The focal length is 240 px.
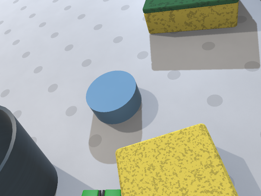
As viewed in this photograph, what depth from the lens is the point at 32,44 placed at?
387mm

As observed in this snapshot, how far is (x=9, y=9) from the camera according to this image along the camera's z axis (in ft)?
1.659

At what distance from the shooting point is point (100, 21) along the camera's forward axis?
1.218 feet

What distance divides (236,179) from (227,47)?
14.6 cm

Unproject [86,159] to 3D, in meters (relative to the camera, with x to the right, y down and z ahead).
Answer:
(-0.042, 0.058, 0.227)

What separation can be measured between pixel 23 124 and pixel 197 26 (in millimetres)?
238

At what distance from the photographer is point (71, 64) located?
326mm

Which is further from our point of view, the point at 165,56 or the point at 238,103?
the point at 165,56

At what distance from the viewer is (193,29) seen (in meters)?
0.292

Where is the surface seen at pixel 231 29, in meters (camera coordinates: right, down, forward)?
(0.117, -0.079, 0.277)

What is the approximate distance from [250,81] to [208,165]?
10.9 cm

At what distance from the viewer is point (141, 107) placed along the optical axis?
24.5 centimetres

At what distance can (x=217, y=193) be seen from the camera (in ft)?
0.485

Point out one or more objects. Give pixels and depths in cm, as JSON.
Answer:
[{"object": "sponge", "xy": [190, 12], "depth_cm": 27.5}, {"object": "cup", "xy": [19, 163], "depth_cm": 16.2}, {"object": "cylinder", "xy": [114, 97], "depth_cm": 23.5}]

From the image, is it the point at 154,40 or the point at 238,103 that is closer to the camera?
the point at 238,103

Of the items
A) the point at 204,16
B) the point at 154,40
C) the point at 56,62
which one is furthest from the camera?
the point at 56,62

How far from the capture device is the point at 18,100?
31.0 centimetres

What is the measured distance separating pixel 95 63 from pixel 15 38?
0.655 feet
